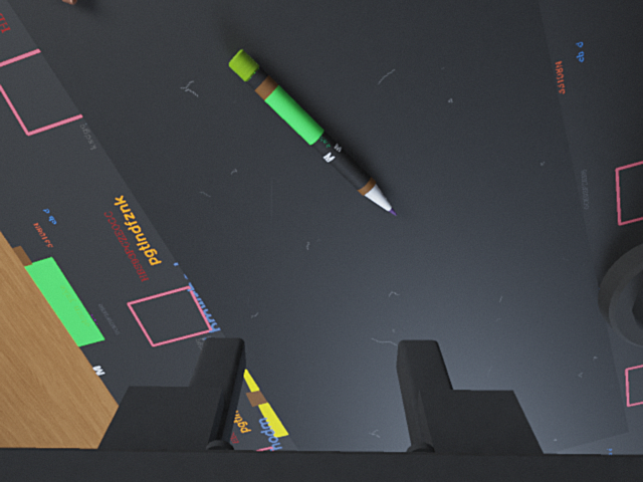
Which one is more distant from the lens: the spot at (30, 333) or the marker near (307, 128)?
My answer is the spot at (30, 333).

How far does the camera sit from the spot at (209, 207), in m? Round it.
Depth: 0.36 m.

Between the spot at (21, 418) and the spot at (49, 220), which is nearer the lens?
Going with the spot at (49, 220).

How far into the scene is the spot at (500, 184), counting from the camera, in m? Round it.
0.35 m or so.

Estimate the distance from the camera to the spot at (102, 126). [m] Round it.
That's 0.33 m.

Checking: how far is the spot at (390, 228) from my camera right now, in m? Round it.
It's roughly 0.36 m from the lens.

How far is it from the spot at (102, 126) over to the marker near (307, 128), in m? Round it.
They're about 0.14 m apart.

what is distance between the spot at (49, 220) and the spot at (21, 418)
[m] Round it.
About 1.70 m.

